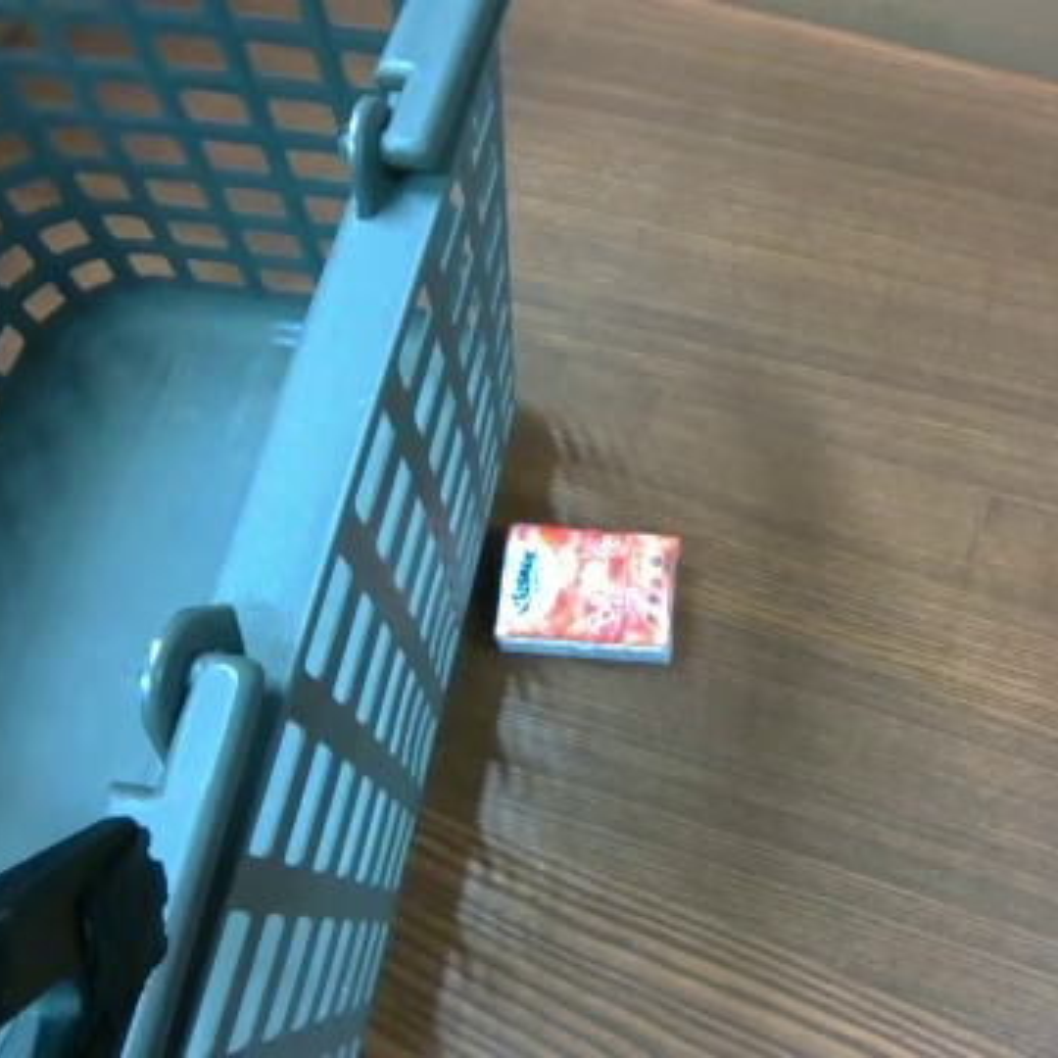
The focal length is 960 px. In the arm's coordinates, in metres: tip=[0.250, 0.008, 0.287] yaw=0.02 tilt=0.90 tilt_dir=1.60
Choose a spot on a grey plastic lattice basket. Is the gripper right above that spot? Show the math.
Grey plastic lattice basket: pixel (392, 559)
Going straight down, the gripper lands at: (642, 953)
Gap right in the image ≈ -0.063 m
Gap up in the image ≈ 0.087 m
Image right, in the arm's axes = (cos(yaw), sin(yaw)) = (cos(0.02), sin(0.02)) = (1.000, 0.020)
Image up, in the arm's axes = (-sin(yaw), cos(yaw)) = (-0.020, 1.000)
Move = gap right · image right + gap up · image up = -0.063 · (1.000, 0.020) + 0.087 · (-0.020, 1.000) = (-0.065, 0.086) m
Goal = tip + move = (0.250, 0.008) + (-0.065, 0.086) = (0.185, 0.094) m
Length of the move = √((-0.065)² + 0.086²) = 0.108 m
Lined up (within 0.02 m)? 0.108 ≥ 0.02, so no
